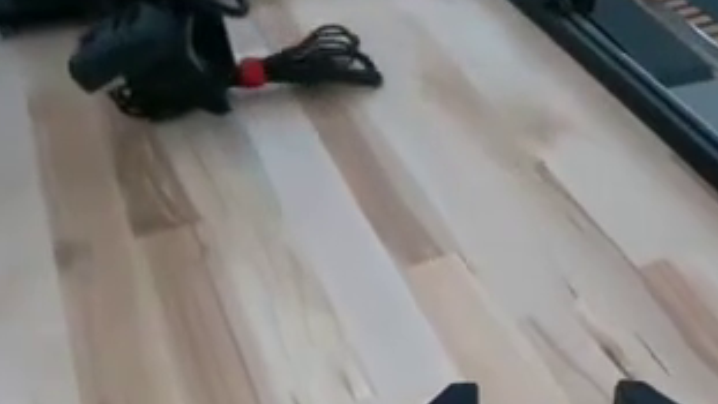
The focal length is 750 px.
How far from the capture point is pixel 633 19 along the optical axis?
2556 mm

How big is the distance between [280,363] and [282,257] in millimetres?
79

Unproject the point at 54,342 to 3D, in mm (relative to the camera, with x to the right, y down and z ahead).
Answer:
(-157, 75, 414)

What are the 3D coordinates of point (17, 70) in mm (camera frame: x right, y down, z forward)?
(-253, -96, 626)

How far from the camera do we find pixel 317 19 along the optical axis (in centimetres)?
68.6

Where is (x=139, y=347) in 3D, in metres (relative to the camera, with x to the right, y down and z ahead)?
(-0.113, 0.077, 0.409)

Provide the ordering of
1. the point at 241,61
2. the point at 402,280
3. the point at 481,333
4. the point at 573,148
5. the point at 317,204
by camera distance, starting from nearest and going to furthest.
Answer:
the point at 481,333 < the point at 402,280 < the point at 317,204 < the point at 573,148 < the point at 241,61

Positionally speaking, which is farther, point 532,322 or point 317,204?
point 317,204

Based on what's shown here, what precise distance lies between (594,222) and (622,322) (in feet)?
0.277

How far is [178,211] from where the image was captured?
1.618 feet

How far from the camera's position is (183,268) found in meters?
0.453

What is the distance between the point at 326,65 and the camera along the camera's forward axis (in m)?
0.594

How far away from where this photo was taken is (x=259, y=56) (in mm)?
637

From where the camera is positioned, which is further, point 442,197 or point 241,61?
point 241,61

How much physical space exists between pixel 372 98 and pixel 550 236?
19.3 centimetres

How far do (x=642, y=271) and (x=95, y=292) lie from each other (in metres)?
0.315

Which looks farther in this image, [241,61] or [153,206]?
[241,61]

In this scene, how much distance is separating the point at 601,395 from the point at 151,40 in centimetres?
33.4

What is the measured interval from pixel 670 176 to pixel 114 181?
1.220 ft

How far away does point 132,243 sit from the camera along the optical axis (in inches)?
18.57

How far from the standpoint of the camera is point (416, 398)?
373 millimetres

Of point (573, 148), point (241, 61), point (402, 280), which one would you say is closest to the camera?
point (402, 280)

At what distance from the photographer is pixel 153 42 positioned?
48.6 centimetres
